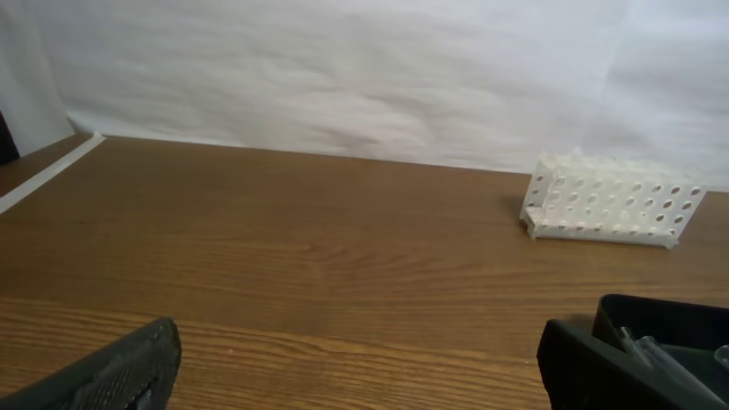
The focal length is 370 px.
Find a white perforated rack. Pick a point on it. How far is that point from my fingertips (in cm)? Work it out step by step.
Where the fingertips would meet: at (357, 342), depth ≈ 9.6 cm
White perforated rack: at (598, 198), depth ≈ 43.6 cm
Forward = object depth - fingertip depth = 43.6 - 9.6 = 34.0 cm
Right of the fingertips ≈ 28.8 cm
Down from the fingertips ≈ -4.4 cm
Distance = sqrt(forward^2 + right^2 + down^2) = sqrt(34.0^2 + 28.8^2 + (-4.4)^2) = 44.8 cm
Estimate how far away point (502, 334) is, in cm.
32.3
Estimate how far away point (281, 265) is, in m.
0.386
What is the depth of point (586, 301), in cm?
36.5
